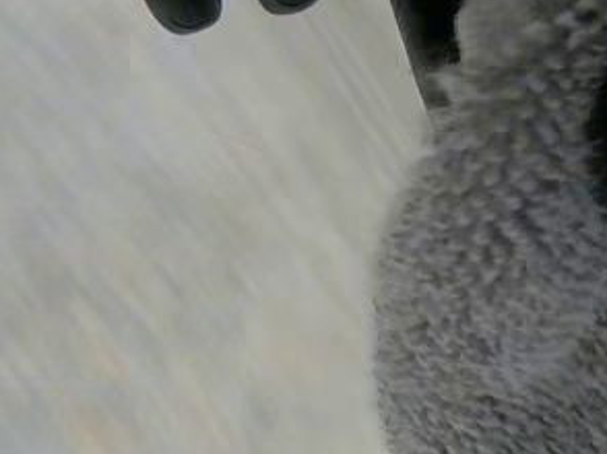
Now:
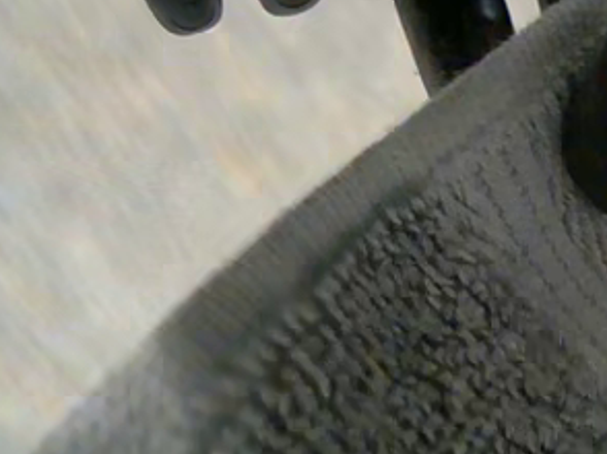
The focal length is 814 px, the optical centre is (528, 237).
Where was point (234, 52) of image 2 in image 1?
[96, 329]
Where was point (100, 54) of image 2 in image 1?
out of view
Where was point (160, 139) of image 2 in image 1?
[15, 406]
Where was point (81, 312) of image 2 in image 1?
out of view
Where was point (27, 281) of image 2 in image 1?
out of view
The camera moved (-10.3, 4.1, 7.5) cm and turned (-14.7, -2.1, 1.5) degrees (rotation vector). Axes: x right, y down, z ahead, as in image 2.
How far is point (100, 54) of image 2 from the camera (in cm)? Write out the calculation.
Match in image 1: out of view, so can't triangulate
Depth ~ 48.9 cm
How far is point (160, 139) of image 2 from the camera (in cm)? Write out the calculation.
Match in image 1: (15, 406)
Lens distortion: too large to triangulate
Depth ~ 50.9 cm
